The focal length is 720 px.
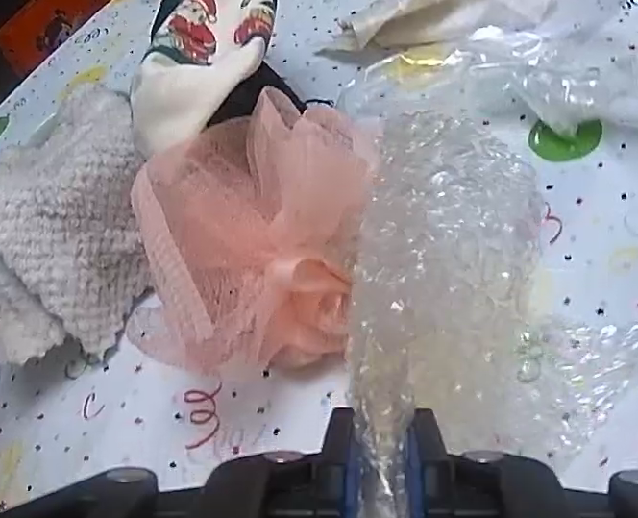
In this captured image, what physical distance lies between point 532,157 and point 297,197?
0.496 ft

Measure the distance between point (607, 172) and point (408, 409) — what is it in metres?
0.251

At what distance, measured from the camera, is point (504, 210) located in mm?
163

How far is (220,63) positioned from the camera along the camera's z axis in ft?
1.006

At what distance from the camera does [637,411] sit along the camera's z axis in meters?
0.252

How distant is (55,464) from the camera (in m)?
0.328

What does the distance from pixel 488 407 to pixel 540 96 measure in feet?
0.869

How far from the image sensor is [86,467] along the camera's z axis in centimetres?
32.1

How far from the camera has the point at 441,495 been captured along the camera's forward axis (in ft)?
0.309

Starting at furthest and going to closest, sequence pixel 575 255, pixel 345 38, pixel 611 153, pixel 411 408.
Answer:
pixel 345 38
pixel 611 153
pixel 575 255
pixel 411 408

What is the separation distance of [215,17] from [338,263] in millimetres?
144

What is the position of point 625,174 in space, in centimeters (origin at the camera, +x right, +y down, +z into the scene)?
(15.2, -4.2, 33.2)

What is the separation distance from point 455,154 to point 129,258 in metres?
0.232

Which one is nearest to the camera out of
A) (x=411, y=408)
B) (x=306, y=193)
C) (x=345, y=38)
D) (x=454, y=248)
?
(x=411, y=408)

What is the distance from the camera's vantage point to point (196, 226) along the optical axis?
275 mm

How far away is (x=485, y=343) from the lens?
0.143m

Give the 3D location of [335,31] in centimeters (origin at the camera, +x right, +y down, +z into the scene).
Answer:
(1.0, -16.7, 50.8)

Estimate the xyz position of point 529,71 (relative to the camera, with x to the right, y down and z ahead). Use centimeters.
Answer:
(12.0, -10.9, 39.1)

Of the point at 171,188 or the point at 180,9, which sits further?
the point at 180,9

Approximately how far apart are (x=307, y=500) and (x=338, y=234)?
7.71 inches

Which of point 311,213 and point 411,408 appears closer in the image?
point 411,408

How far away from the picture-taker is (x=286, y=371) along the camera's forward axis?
32.2 centimetres

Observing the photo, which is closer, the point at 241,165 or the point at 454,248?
the point at 454,248
